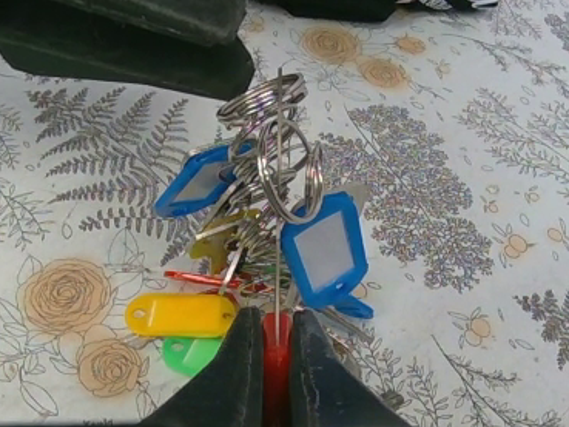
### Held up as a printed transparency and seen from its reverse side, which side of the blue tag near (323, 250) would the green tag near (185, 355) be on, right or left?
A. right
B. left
A

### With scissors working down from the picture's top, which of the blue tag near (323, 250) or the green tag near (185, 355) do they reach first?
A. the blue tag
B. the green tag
A

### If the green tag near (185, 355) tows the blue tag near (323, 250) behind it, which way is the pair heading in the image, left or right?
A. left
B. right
A

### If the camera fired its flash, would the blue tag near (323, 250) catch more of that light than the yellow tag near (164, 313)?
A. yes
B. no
A

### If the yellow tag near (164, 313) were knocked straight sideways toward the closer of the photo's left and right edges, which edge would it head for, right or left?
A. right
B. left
B

